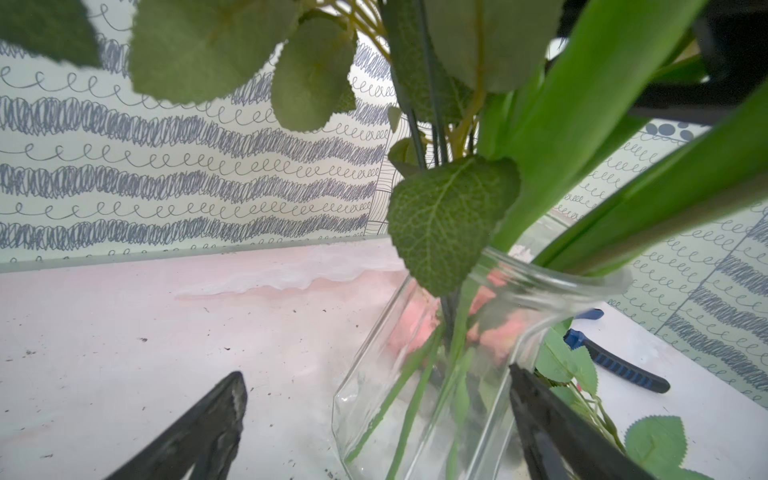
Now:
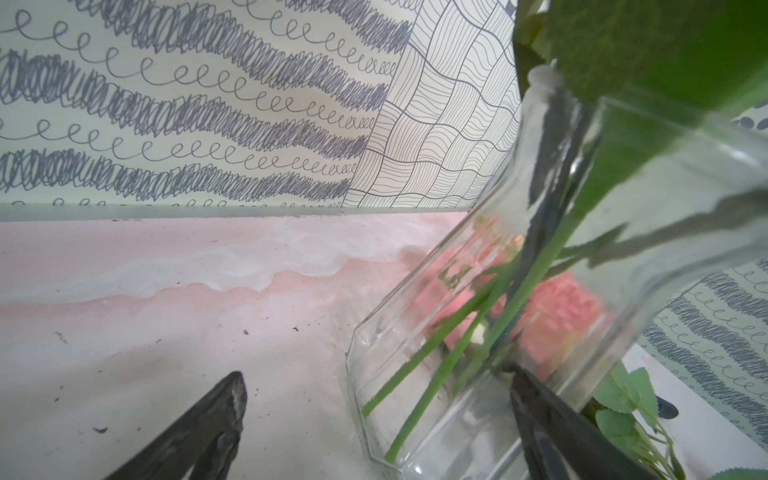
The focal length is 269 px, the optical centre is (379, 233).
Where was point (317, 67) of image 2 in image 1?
[333, 144]
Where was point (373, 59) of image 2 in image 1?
[370, 131]
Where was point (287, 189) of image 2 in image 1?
[321, 226]
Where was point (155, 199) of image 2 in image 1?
[241, 241]
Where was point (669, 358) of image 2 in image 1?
[703, 352]
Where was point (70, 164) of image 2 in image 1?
[200, 224]
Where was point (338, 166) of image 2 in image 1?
[357, 205]
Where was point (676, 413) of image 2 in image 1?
[668, 387]
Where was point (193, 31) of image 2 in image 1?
[260, 142]
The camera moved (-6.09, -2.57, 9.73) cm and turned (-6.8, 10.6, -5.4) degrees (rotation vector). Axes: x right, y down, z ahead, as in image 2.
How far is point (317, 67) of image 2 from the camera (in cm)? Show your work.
Match in image 1: (333, 144)
Lens distortion: small, but non-square pixels can throw off triangulation
Depth ≈ 24.0 cm
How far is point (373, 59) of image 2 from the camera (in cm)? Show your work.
Match in image 1: (370, 131)
Lens distortion: small, but non-square pixels can throw off triangulation
Depth ≈ 26.7 cm
